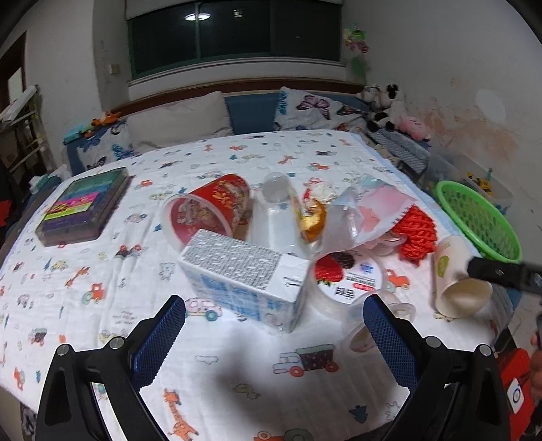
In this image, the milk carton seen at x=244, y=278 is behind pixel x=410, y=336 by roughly 3.7 inches.
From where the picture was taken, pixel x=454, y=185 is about 15.8 inches away.
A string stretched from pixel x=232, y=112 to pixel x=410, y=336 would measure 53.7 inches.
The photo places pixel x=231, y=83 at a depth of 52.8 inches.
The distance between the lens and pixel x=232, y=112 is 47.3 inches.
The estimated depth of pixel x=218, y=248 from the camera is 7.1 inches.
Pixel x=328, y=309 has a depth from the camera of 7.6 inches.
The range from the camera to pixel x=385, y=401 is 4.7 inches.
